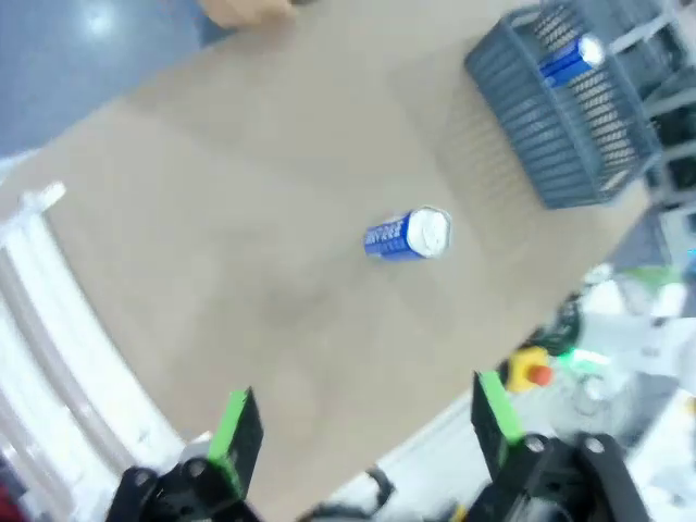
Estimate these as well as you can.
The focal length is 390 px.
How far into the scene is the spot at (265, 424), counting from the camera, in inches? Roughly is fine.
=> 18 inches.
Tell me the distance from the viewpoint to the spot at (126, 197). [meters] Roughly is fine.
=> 0.40 meters.
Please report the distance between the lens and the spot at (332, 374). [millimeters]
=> 477 millimeters.
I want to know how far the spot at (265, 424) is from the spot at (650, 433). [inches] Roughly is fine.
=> 38 inches.
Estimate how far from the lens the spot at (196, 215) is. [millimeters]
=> 430 millimeters.
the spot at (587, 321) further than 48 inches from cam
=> No.
